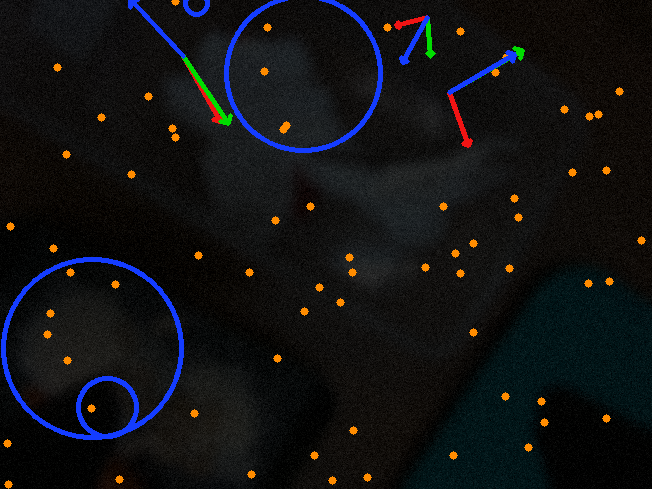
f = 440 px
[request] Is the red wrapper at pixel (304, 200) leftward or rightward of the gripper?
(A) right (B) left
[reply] (B)
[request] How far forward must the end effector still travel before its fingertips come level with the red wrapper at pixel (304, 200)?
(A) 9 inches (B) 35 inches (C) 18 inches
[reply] (A)
